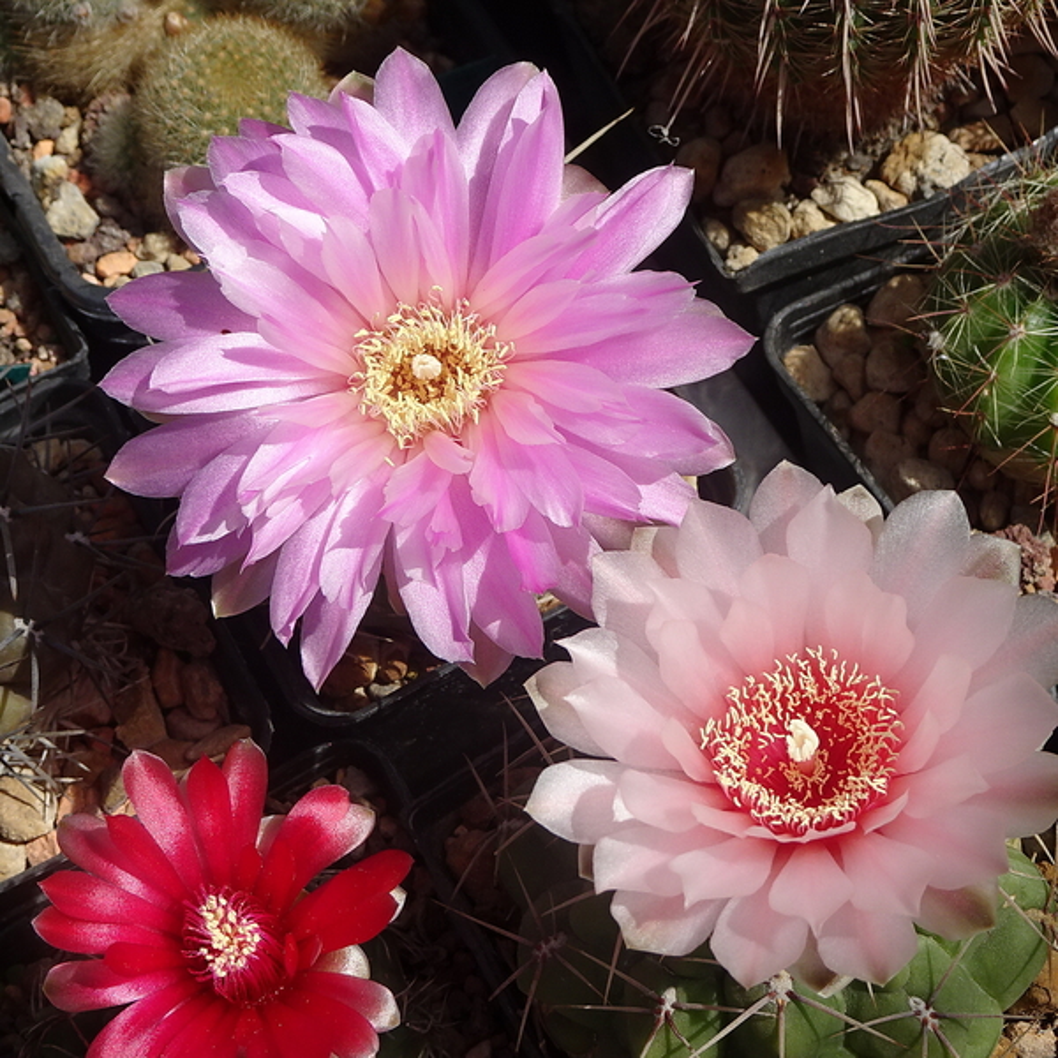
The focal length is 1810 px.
Distance of the large pink flower seen at (417, 364) from the lens?
A) 21.2 cm B) 6.6 cm C) 11.8 cm D) 3.6 cm
Answer: A
Depth estimate for the cactus crown seen at (219, 85), please.
A) 18.6 cm B) 27.1 cm C) 39.5 cm D) 12.7 cm
Answer: B
How far back from the lens is the small pebble seen at (919, 478)?
A) 26.6 cm B) 12.8 cm
Answer: A
Camera-to-pink petal seen at (522, 173) range?
A) 20.4 cm B) 5.8 cm C) 10.9 cm D) 38.0 cm
Answer: A
Looking from the camera, how much further away is pixel (152, 697) than pixel (337, 498)?
A) 4.9 cm B) 8.4 cm
Answer: A
I want to know how far pixel (822, 304) is from the camera.
A) 45.7 cm B) 27.5 cm C) 10.0 cm D) 16.6 cm
Answer: B
